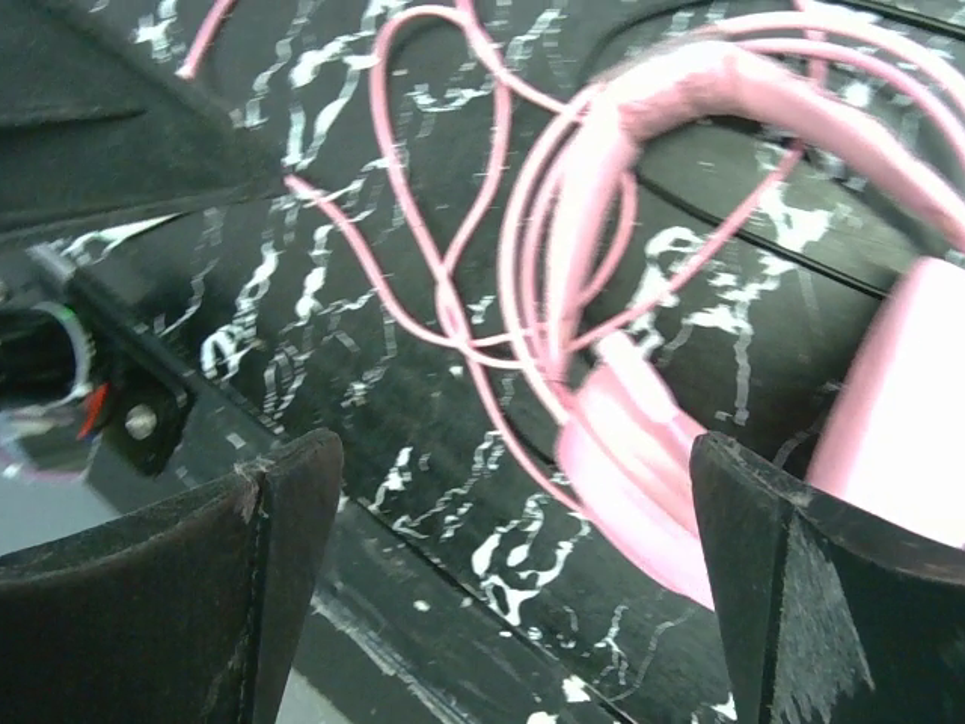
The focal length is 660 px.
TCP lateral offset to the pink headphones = 0.112 meters to the right
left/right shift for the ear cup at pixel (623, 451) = 0.033 meters to the right
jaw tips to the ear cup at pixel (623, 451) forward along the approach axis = 0.032 meters
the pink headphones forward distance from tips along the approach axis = 0.016 meters
